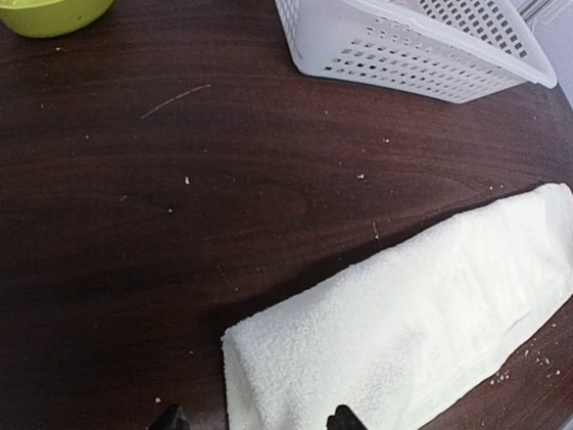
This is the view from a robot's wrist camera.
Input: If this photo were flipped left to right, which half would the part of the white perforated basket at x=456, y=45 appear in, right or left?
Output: Left
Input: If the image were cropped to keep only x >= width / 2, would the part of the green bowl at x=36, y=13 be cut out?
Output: Yes
